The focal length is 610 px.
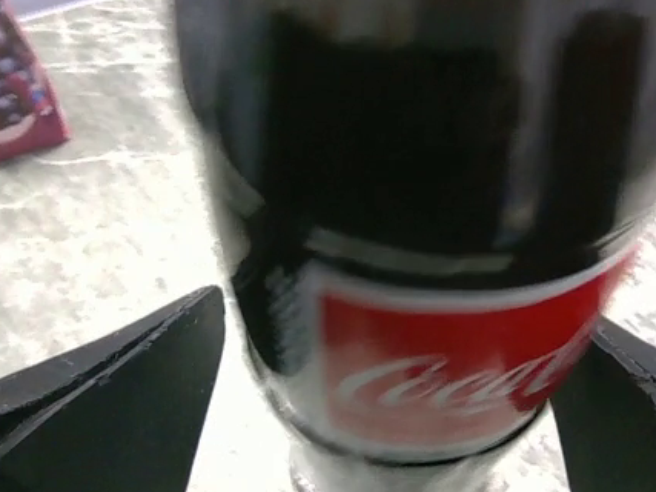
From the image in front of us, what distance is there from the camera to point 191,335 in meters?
0.133

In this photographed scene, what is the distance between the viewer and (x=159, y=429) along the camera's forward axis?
0.117 m

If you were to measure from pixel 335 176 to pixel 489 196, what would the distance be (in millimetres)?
15

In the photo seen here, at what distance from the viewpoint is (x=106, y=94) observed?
1.627ft

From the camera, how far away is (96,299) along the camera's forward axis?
398 mm

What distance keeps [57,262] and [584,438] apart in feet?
1.239

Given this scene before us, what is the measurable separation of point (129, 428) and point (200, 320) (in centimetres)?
3.6

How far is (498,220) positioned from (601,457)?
0.062 m

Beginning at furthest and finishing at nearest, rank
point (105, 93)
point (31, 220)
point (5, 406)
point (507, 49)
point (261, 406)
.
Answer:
point (105, 93)
point (31, 220)
point (261, 406)
point (5, 406)
point (507, 49)

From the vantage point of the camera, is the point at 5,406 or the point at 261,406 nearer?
the point at 5,406

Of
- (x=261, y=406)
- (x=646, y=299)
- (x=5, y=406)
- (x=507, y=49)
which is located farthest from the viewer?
(x=646, y=299)

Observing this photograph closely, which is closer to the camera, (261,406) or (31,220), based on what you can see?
(261,406)

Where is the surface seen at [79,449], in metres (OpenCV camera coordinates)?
(-0.035, 0.029, 0.091)

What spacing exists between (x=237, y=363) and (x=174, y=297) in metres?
0.062

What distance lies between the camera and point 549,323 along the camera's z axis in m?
0.072

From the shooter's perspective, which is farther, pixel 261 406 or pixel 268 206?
pixel 261 406

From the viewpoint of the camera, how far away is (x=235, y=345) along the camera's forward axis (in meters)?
0.380

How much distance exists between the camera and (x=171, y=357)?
4.83 inches

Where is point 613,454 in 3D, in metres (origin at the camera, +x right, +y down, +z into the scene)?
(0.045, 0.033, 0.092)

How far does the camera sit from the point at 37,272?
40.9 cm

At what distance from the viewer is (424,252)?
6.0cm

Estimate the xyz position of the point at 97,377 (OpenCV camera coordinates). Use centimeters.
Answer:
(-3.5, 2.0, 9.6)
